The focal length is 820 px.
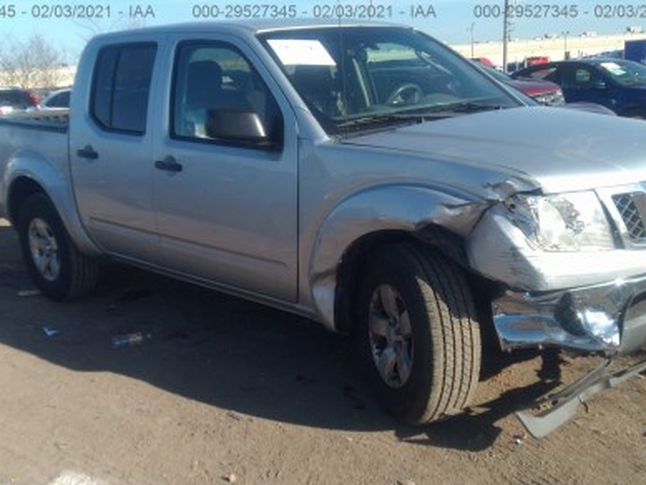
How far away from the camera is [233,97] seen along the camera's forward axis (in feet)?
15.0

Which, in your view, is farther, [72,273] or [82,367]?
[72,273]

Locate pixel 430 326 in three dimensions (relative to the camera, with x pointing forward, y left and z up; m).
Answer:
(3.43, -0.45, -0.35)

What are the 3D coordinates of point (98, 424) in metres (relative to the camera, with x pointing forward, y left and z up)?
(4.07, 1.13, -0.92)

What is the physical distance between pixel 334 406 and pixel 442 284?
3.34ft

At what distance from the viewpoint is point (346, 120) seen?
415 centimetres

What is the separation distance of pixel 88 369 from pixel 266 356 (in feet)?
3.46

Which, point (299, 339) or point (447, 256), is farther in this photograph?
point (299, 339)

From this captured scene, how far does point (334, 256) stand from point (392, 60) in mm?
1499

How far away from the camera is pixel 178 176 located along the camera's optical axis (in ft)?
15.4

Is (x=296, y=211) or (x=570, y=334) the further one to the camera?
(x=296, y=211)

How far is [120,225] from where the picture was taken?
5.26 metres

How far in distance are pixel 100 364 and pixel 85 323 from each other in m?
0.89

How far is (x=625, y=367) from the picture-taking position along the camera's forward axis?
407 centimetres

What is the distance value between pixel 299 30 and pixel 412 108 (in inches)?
30.6

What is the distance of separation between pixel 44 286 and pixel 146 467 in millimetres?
3041

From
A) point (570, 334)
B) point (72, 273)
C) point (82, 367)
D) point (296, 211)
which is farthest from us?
point (72, 273)

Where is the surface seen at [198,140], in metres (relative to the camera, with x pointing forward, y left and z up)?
(4.65, 0.70, 0.57)

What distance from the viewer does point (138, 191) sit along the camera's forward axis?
5.01 meters

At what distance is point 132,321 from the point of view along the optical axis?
5630mm

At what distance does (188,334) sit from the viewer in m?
5.29

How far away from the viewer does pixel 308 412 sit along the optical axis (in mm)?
4054

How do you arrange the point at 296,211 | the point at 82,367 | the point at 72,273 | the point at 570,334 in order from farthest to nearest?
the point at 72,273
the point at 82,367
the point at 296,211
the point at 570,334
